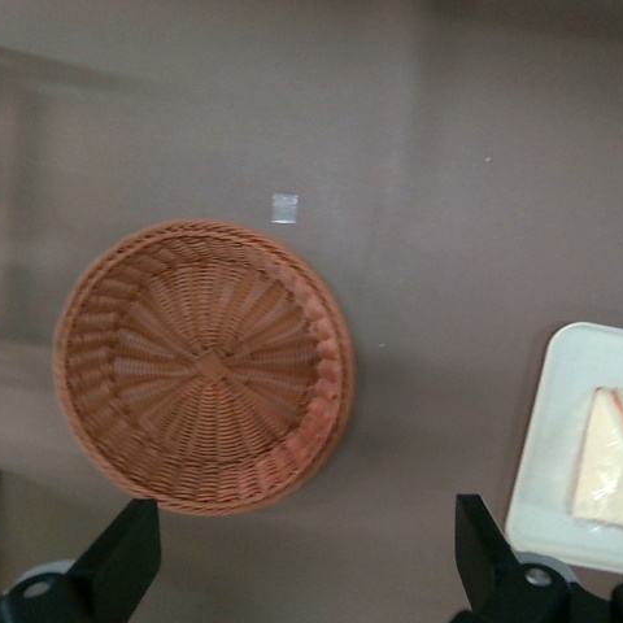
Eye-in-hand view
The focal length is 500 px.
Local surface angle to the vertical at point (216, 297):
88°
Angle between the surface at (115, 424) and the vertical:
38°
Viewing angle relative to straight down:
7°
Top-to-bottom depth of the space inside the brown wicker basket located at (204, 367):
4.7 centimeters
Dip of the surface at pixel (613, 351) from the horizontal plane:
2°
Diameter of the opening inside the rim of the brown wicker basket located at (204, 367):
27.6 centimeters
